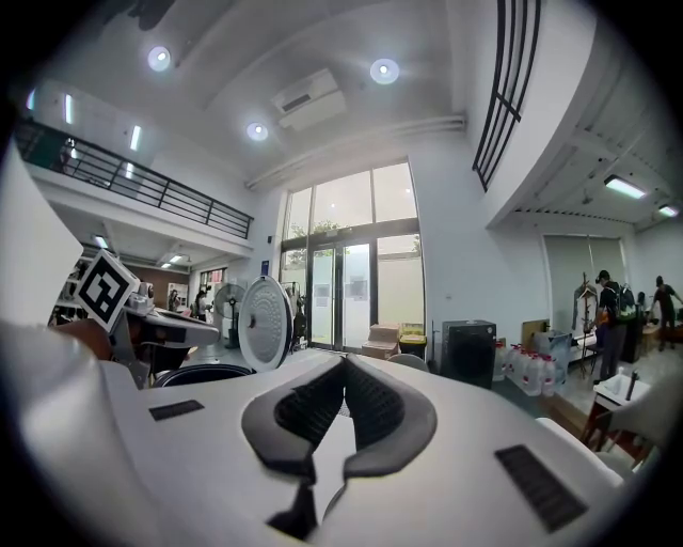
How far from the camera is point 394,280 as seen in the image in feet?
12.04

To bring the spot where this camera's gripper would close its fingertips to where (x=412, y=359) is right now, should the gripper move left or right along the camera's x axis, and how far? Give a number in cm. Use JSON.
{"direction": "right", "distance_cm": 52.0}

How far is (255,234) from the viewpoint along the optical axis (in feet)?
18.38

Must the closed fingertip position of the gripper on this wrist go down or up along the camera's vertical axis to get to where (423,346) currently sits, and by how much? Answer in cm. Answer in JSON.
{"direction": "down", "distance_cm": 114.0}

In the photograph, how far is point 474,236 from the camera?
2.74 m

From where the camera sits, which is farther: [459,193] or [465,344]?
[459,193]

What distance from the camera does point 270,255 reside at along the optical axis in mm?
5033

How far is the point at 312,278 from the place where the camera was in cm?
463.7

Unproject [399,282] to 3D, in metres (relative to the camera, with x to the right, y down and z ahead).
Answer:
(1.298, 0.092, 3.612)

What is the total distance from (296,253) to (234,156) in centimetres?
459.6

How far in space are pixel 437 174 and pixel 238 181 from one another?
22.617 ft

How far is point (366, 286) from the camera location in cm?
391.8

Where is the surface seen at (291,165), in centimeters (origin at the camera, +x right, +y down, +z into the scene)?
(-173.6, -384.9, 471.4)

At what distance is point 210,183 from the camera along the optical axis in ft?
13.84

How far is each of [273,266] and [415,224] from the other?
4290 mm

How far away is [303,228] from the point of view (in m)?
5.11

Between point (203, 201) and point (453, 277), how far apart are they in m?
7.32

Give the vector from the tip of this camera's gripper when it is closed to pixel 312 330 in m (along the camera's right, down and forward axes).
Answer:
(-0.859, 1.403, 4.277)

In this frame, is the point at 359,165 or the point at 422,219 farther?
the point at 359,165

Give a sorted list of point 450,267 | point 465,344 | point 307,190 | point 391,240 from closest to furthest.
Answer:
point 465,344 < point 450,267 < point 391,240 < point 307,190

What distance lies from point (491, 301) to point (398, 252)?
7.374ft

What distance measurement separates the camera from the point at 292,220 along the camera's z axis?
542.0 cm

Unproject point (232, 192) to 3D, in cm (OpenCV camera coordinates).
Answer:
(-420.8, -325.4, 503.4)

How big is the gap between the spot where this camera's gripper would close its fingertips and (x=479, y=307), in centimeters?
363.1

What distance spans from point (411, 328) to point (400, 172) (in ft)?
13.61

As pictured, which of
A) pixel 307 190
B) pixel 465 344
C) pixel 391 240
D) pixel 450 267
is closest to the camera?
pixel 465 344

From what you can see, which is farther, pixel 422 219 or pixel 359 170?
pixel 359 170
